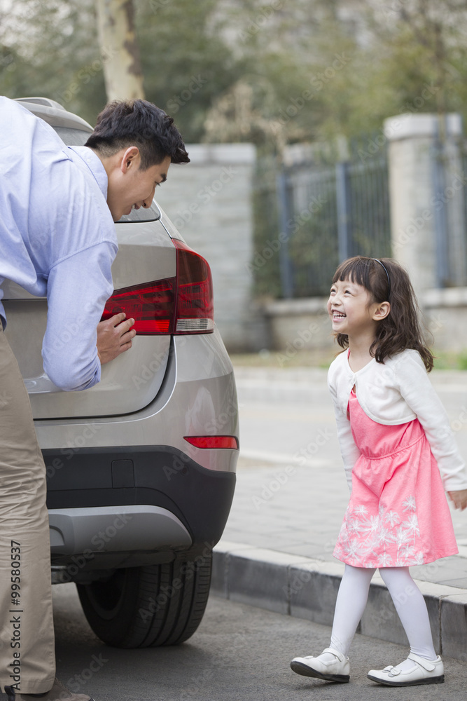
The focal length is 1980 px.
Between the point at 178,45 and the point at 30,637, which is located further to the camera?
the point at 178,45

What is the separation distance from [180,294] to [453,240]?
2115cm

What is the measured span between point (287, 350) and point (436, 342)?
632cm

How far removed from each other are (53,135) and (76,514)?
112 cm

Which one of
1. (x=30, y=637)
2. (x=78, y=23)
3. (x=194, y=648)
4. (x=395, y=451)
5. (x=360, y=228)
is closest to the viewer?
(x=30, y=637)

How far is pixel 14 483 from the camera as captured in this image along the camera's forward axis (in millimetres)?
5172

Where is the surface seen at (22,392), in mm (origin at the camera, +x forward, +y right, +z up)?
(5187, -553, -111)

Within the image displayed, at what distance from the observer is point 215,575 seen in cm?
902

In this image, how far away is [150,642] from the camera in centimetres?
714

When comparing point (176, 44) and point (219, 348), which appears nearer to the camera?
point (219, 348)

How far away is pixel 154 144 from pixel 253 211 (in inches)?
1142

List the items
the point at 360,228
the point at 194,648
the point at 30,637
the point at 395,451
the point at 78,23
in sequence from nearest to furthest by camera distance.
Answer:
the point at 30,637 < the point at 395,451 < the point at 194,648 < the point at 360,228 < the point at 78,23

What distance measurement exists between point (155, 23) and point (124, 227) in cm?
3908

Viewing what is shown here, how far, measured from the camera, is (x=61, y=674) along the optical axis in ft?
21.4

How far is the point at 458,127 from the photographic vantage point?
89.8 ft

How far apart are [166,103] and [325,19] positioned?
39.5 feet

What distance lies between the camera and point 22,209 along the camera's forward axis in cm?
493

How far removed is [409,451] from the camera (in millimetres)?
6172

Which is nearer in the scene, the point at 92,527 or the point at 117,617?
the point at 92,527

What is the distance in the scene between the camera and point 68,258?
16.2ft

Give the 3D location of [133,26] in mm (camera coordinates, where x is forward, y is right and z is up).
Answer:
(14594, -740, 2392)

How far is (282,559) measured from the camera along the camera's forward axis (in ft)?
27.5

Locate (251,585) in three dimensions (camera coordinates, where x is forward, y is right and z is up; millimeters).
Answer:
(8562, 79, -1018)
